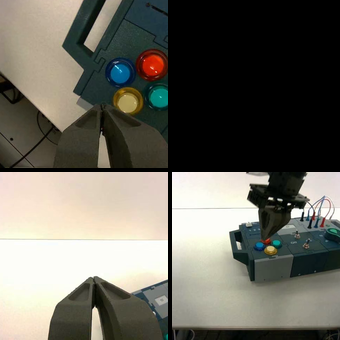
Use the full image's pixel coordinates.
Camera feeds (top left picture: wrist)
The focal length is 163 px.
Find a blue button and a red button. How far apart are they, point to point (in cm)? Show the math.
Blue button: at (120, 72), depth ~ 16.9 cm
Red button: at (153, 64), depth ~ 15.9 cm
Gap in the image plane ~ 3.2 cm
Depth gap = 16.9 - 15.9 = 1.0 cm
Distance = sqrt(gap in the image plane**2 + depth gap**2) = sqrt(3.2**2 + 1.0**2) = 3.4 cm
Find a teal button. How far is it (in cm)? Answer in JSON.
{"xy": [160, 96], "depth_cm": 16.2}
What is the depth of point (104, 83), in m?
0.183
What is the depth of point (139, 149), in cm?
7.1
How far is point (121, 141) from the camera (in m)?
0.081
